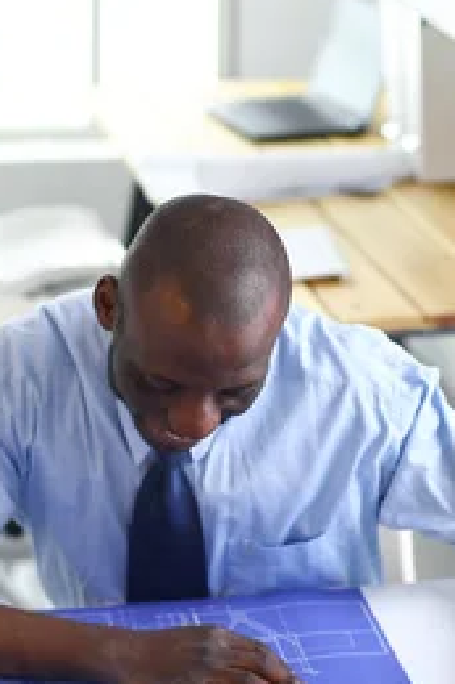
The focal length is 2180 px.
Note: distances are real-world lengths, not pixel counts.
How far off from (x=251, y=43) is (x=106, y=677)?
3824mm

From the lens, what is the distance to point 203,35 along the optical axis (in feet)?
19.3

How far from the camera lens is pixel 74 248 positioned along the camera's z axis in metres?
4.64

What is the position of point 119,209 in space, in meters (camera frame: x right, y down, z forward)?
(-0.29, -0.35, 5.79)

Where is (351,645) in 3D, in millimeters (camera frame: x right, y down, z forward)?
(127, 310, 2251)

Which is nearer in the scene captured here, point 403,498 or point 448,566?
point 403,498

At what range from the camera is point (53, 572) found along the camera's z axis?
2.51 meters

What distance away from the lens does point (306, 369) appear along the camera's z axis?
233 centimetres

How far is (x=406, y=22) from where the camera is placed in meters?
4.37

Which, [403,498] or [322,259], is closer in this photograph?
[403,498]

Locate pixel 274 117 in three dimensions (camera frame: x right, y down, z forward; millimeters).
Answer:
(102, -482, 4654)

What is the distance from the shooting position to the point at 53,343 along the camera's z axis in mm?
2318

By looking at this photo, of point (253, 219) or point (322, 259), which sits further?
point (322, 259)

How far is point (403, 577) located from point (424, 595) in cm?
58

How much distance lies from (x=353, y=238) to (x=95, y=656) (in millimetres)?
1846

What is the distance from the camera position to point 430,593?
2.39 meters

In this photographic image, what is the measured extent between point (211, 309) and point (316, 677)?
1.30 feet

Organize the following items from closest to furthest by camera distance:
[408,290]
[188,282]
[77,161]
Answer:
1. [188,282]
2. [408,290]
3. [77,161]

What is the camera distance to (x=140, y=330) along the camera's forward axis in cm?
208

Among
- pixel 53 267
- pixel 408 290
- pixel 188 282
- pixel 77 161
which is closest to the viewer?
pixel 188 282

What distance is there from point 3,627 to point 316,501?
15.7 inches

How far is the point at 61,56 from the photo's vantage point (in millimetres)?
5842

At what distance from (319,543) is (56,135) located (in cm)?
360
